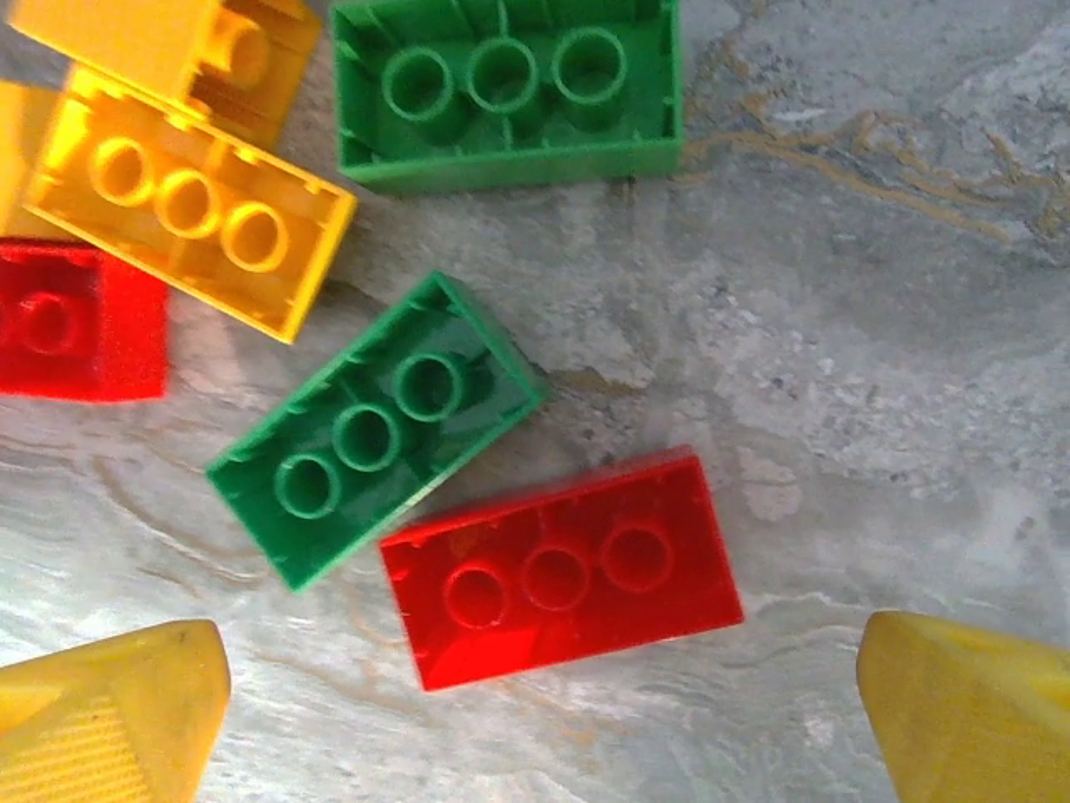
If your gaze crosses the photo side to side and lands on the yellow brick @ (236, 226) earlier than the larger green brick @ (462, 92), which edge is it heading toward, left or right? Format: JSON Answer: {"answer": "right"}
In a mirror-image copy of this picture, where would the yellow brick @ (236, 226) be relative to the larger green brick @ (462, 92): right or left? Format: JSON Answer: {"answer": "right"}
